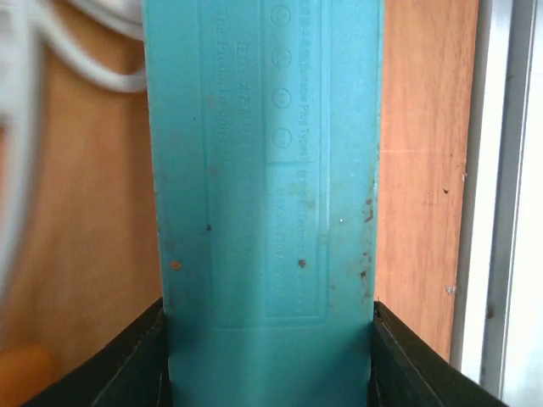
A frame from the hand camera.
### Camera-to-pixel (333, 76) range? A rough figure will do.
Somewhere near 0.07 m.

### Report the depth value at pixel (213, 364). A rough figure will do.
Close to 0.08 m.

### is the camera less than 0.1 m away from pixel (349, 197)
Yes

### What distance is pixel (517, 107) from the camera at? A rough figure will do.
It's roughly 0.14 m from the lens.

